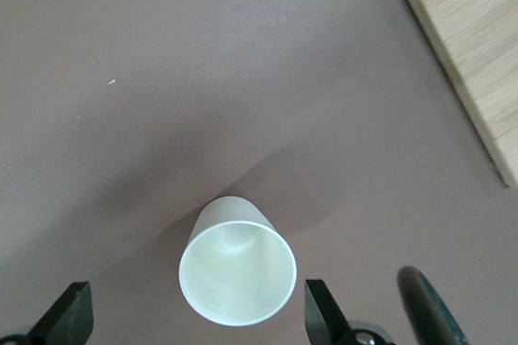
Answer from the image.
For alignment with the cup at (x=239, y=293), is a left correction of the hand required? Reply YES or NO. NO.
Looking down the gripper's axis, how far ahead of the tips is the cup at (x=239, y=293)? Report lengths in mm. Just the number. 91
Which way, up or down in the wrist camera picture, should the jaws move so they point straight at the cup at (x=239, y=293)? down
